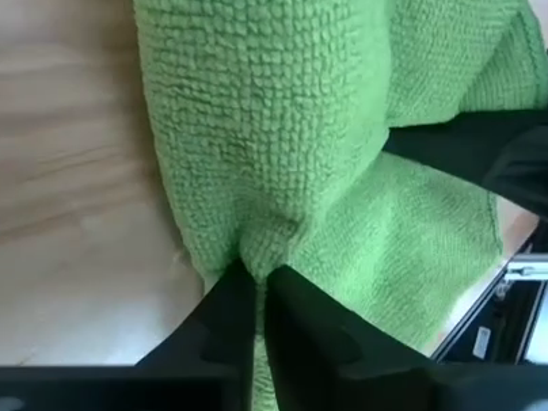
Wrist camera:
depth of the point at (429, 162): 15 cm
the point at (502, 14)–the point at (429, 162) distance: 5 cm
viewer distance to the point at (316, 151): 10 cm
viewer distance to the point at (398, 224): 17 cm
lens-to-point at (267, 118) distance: 9 cm
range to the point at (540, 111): 15 cm
